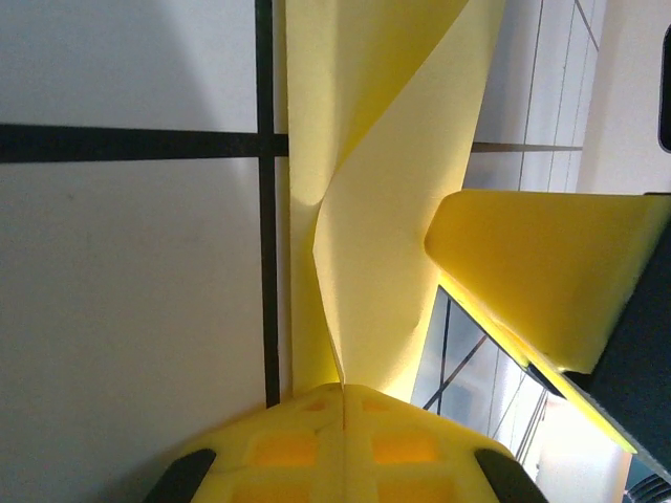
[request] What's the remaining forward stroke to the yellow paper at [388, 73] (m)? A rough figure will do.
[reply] About 0.04 metres.
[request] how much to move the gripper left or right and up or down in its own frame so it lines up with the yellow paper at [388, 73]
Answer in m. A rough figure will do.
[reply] Shift 0.01 metres to the right and 0.07 metres up.
